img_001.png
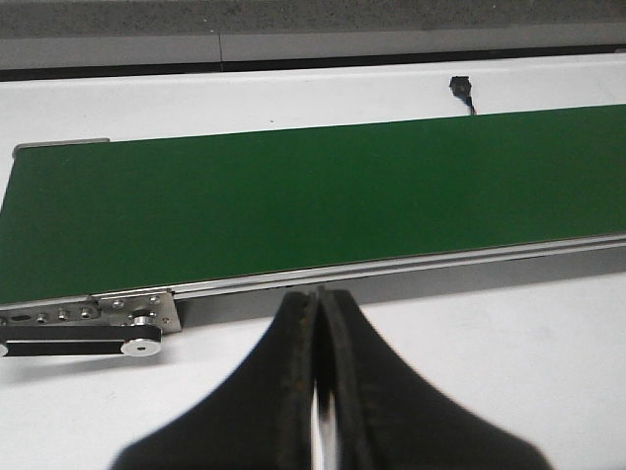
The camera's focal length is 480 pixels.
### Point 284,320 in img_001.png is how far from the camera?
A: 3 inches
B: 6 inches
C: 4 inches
C

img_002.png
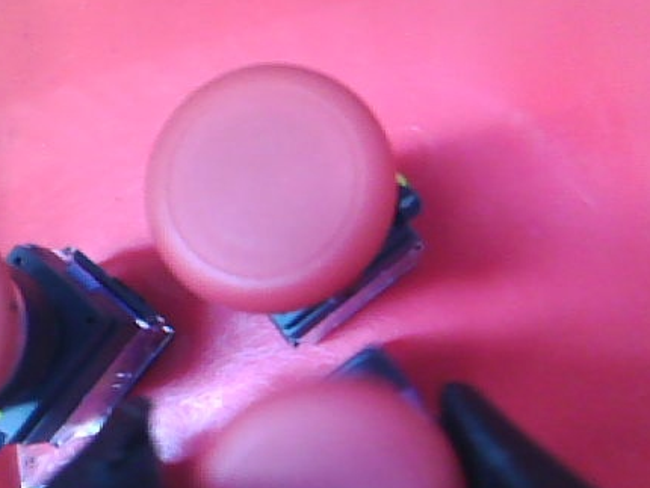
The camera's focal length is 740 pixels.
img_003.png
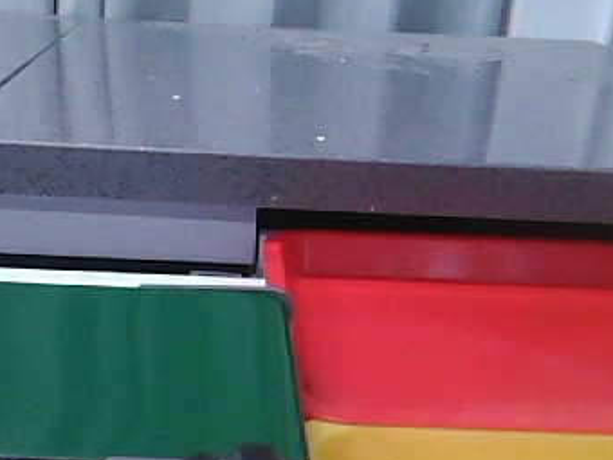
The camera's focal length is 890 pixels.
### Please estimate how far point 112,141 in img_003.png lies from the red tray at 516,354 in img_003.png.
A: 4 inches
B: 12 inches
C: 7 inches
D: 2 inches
B

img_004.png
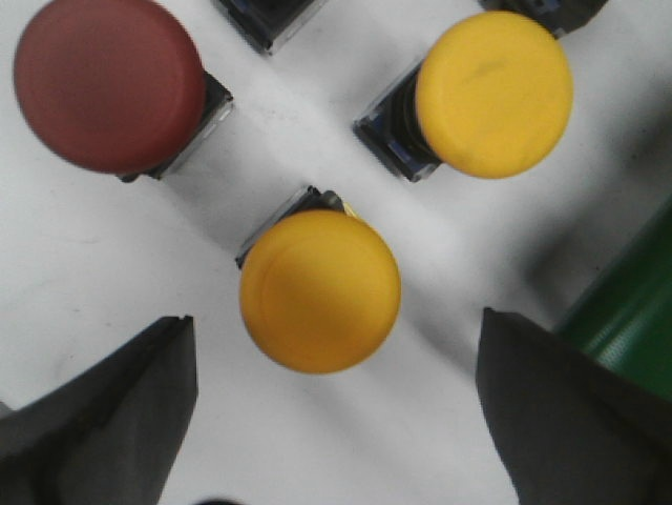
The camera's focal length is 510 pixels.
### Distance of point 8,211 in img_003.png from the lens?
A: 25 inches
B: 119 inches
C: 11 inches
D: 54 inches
A

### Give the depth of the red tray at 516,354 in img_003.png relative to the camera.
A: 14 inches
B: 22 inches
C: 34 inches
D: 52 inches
B

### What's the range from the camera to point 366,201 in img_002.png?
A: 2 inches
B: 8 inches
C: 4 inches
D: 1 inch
C

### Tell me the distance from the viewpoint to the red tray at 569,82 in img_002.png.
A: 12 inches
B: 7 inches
B

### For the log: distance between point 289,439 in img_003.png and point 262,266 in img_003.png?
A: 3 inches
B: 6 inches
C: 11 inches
C

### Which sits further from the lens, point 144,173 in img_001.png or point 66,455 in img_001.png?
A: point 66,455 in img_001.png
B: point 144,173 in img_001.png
B

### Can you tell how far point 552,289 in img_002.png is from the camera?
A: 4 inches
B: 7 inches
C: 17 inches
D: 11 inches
B

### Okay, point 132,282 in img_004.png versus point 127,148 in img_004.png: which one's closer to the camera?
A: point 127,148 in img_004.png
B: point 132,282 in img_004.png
A

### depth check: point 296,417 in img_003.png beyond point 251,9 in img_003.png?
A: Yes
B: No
B

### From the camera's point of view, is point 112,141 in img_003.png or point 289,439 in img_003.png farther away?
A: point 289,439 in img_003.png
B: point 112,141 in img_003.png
B

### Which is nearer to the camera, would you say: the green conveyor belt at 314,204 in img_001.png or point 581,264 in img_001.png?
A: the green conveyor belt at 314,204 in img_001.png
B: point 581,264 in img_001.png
A

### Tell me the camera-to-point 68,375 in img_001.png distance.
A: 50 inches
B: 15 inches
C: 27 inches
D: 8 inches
B

